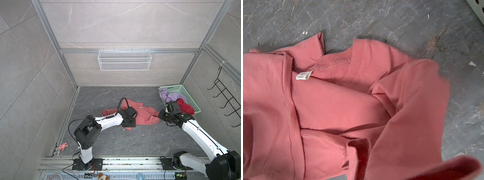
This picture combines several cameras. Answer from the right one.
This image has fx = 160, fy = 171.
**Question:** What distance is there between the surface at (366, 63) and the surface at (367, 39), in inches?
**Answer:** Estimated: 1.4 inches.

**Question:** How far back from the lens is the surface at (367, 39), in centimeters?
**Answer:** Estimated at 25.1 centimeters.

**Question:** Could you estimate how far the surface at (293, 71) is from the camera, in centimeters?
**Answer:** Estimated at 29.7 centimeters.

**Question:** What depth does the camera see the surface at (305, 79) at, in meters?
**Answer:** It's roughly 0.276 meters from the lens.

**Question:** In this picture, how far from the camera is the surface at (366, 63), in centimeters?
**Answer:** Roughly 24.4 centimeters from the viewpoint.

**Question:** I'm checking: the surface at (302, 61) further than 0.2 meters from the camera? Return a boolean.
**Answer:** True

